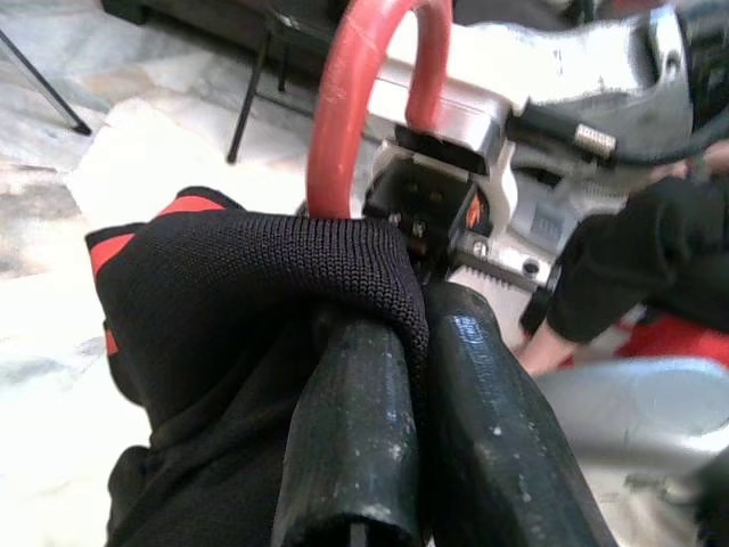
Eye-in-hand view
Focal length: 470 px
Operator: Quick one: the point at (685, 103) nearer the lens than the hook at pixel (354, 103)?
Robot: no
